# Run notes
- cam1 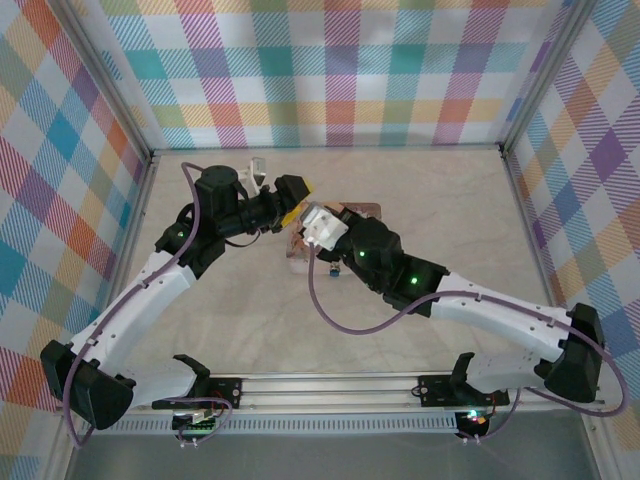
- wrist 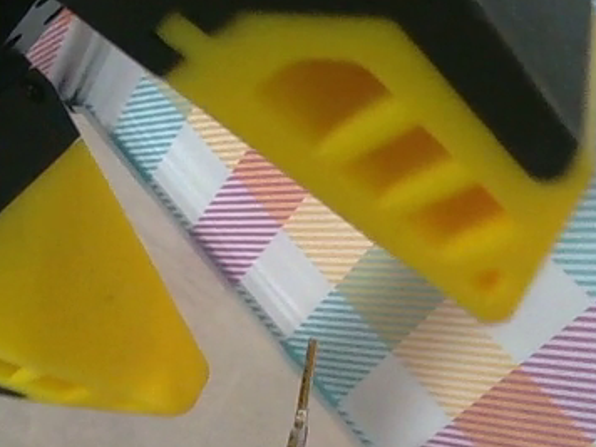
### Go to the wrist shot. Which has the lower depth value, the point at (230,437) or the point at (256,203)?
point at (230,437)

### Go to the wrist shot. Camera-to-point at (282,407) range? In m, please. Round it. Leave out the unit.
0.62

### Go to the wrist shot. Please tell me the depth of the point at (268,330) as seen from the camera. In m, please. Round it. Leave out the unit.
0.70

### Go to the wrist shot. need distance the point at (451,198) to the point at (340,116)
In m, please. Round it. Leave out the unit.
0.02

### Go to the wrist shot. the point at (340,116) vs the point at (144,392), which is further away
point at (144,392)

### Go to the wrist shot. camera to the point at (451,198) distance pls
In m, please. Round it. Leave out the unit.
0.07

